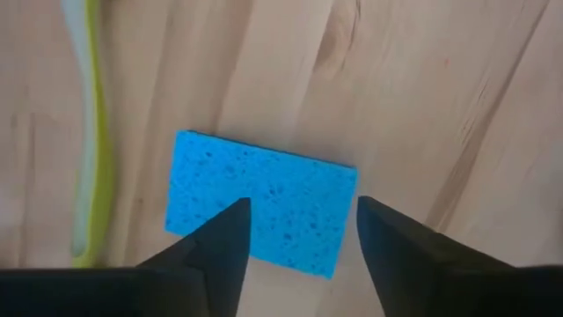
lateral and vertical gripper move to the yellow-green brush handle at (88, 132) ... Left by 0.13 m, up by 0.01 m.
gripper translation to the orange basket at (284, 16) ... Not visible.
